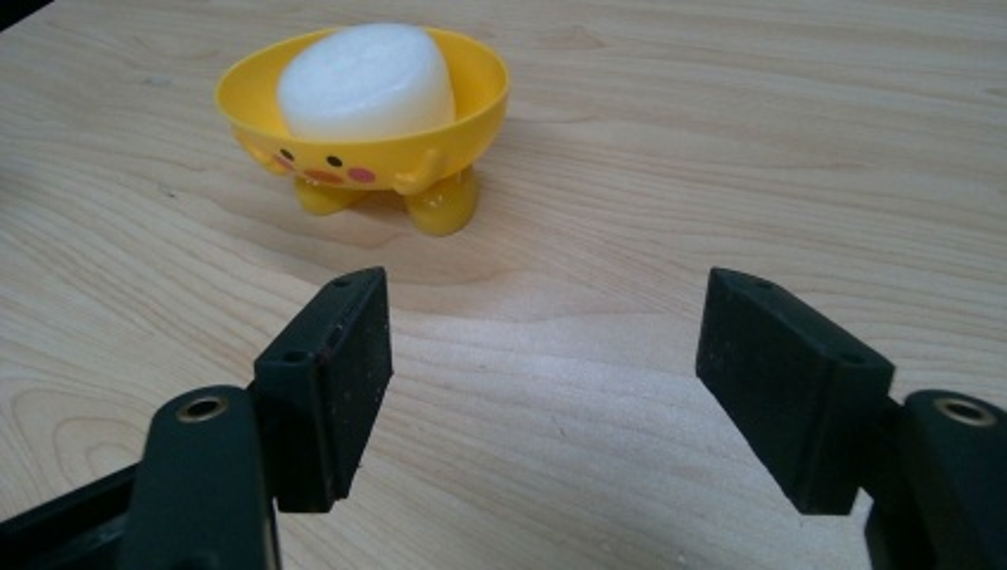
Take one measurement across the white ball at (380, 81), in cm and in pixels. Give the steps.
Real size: about 6.2 cm
Edge pixels: (281, 81), (450, 81)
Size in the image = 450 - 281 = 169 px
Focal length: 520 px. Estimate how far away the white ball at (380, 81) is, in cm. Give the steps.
Depth = focal length * real size / size in the image = 520 * 6.2 / 169 = 19.1 cm
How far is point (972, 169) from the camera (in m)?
0.198
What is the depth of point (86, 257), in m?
0.249
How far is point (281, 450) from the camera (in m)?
0.070
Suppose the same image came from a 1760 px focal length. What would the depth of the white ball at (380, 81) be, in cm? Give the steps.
Depth = focal length * real size / size in the image = 1760 * 6.2 / 169 = 64.6 cm
